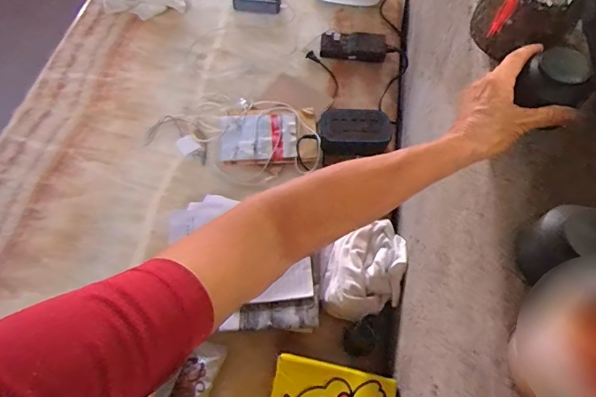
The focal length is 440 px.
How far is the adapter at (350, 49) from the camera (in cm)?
111.7
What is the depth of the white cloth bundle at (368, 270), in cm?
79.0
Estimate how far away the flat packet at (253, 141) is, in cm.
98.1
